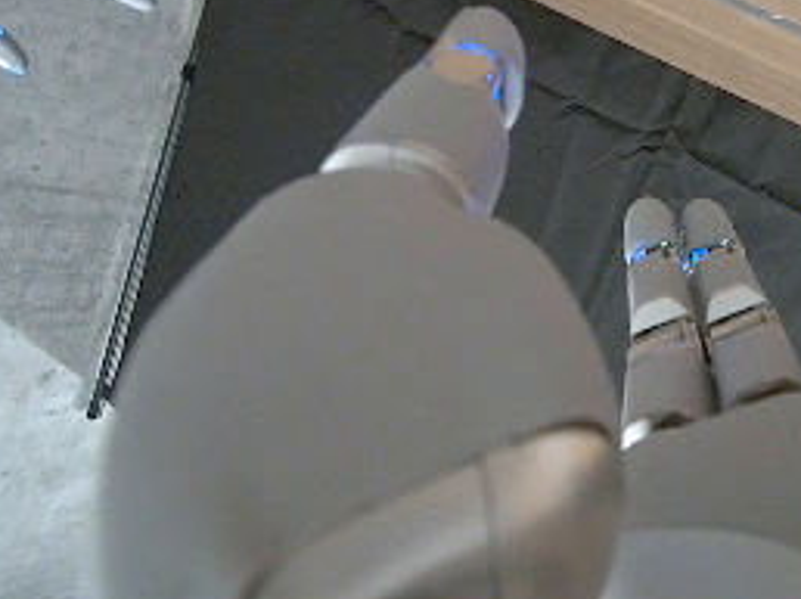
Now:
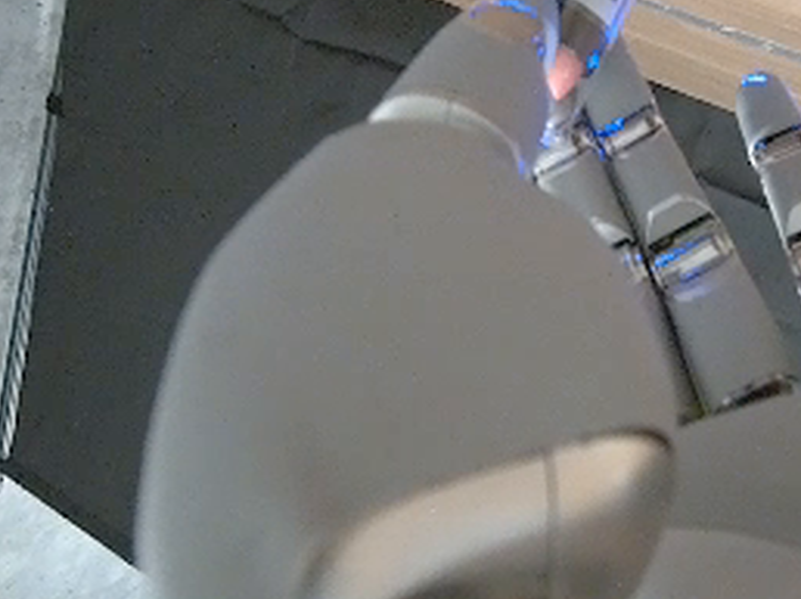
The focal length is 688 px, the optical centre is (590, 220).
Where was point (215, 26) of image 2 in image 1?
[331, 13]
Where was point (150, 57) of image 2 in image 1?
[273, 37]
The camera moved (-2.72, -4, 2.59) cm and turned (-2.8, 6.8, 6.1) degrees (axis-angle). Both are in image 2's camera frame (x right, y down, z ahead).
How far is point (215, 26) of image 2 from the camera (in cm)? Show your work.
In image 1: (331, 13)
Lens distortion: small, but non-square pixels can throw off triangulation
Depth ≈ 86.6 cm
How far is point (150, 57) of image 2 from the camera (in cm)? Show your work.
In image 1: (273, 37)
Lens distortion: small, but non-square pixels can throw off triangulation
Depth ≈ 90.7 cm
